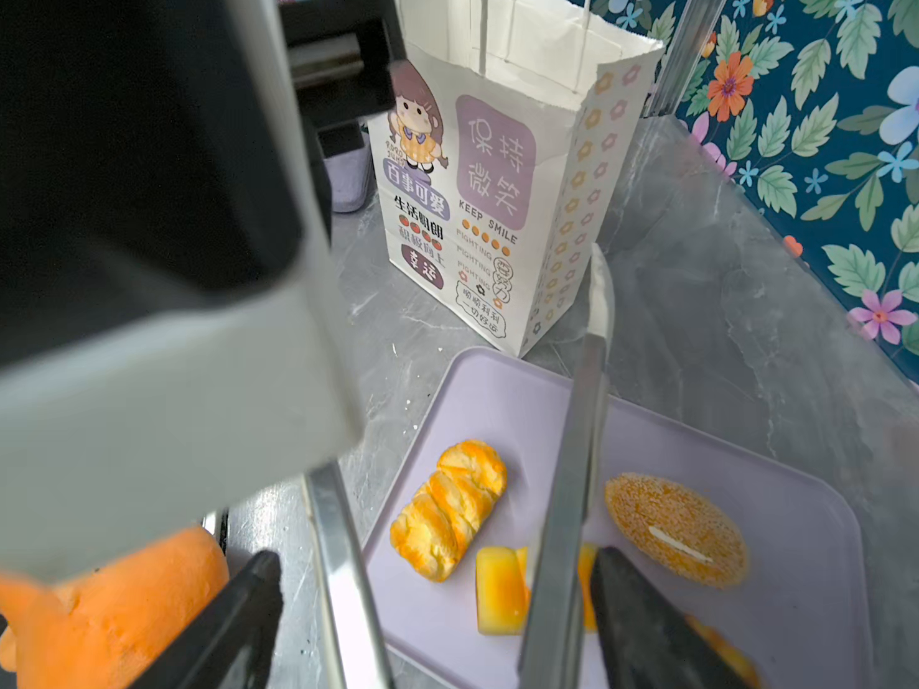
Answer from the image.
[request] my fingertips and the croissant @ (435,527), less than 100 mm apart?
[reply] nope
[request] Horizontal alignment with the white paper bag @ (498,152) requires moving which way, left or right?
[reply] right
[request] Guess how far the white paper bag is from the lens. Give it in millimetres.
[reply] ~305 mm
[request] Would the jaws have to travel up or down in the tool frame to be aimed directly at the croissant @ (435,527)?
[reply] down
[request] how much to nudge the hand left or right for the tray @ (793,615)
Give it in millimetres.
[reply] 285 mm right
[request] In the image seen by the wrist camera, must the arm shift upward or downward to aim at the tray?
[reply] down
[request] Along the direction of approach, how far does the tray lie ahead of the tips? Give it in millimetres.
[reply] ~135 mm
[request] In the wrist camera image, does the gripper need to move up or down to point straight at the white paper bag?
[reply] up
